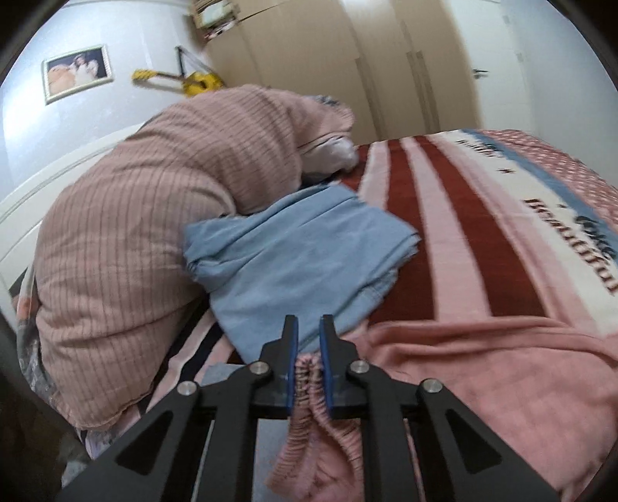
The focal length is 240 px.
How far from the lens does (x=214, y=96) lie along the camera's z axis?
39.9cm

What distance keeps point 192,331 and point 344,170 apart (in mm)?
637

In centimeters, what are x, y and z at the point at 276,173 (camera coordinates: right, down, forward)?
(-7.1, -20.0, 51.8)

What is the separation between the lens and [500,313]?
17.7cm

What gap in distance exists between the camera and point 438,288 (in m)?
0.240

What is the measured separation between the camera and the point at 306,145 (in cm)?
65.4

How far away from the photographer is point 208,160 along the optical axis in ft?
1.180

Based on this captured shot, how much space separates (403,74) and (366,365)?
2.020 m

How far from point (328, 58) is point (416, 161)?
57.17 inches

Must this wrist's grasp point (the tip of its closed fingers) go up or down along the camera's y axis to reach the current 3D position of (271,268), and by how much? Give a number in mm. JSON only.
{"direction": "up", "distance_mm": 26}

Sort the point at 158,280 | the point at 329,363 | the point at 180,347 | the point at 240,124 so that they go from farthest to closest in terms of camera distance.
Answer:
the point at 240,124
the point at 180,347
the point at 158,280
the point at 329,363

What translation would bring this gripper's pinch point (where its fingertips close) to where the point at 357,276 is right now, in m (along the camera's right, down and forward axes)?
(0.056, -0.017, 0.131)

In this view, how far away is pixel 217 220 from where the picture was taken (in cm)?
31.0

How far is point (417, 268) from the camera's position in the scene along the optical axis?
0.281 meters

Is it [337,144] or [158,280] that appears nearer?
[158,280]

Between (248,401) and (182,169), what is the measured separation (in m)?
0.364

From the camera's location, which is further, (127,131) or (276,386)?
(127,131)

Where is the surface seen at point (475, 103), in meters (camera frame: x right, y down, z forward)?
(1.349, -1.257, 1.214)

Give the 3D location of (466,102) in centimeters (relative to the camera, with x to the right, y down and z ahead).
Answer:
(126.0, -125.7, 124.1)

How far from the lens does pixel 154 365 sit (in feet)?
0.819

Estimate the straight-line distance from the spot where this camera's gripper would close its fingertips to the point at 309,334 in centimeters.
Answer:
10.5

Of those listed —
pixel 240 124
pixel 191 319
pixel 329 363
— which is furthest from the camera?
pixel 240 124

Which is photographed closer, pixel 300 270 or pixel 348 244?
pixel 300 270

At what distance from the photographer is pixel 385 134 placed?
1.640 metres

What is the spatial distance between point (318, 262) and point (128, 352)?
0.863ft

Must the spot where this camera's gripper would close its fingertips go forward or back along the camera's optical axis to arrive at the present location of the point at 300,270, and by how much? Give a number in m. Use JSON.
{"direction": "forward", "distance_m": 0.139}

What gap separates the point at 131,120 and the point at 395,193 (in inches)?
61.01
